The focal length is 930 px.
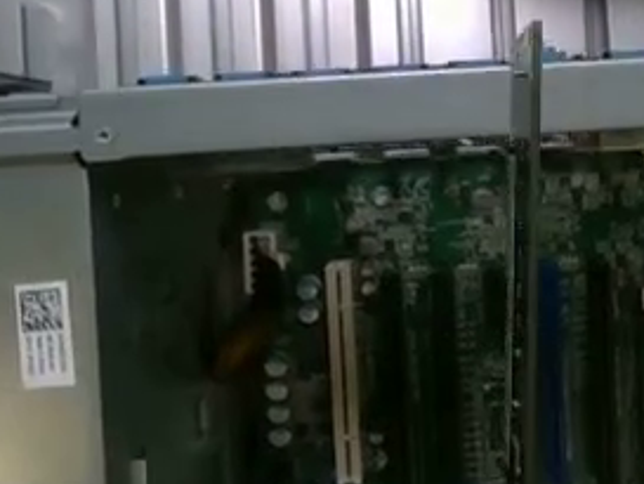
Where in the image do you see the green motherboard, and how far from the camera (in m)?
(428, 291), 0.375 m

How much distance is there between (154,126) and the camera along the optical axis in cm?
22.7

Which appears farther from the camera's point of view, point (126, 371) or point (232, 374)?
point (232, 374)

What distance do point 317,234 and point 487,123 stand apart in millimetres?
169

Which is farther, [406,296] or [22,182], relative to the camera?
[406,296]

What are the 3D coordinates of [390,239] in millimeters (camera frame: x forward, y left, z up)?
(376, -28, 1)

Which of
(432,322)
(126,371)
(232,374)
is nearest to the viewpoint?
(126,371)

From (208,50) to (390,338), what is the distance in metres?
0.143

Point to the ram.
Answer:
(524,265)

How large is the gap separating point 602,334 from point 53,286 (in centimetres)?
21.4

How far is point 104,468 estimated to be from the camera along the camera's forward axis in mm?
242

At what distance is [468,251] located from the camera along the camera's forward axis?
0.372 meters

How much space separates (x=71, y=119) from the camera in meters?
0.232

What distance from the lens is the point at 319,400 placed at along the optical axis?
15.13 inches

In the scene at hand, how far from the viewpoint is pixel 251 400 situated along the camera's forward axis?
382 mm

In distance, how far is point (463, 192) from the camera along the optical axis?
370 mm

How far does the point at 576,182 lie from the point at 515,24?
73mm

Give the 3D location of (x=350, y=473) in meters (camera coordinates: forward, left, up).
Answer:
(0.373, -0.012, -0.090)

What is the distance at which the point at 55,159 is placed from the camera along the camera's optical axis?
0.769 feet
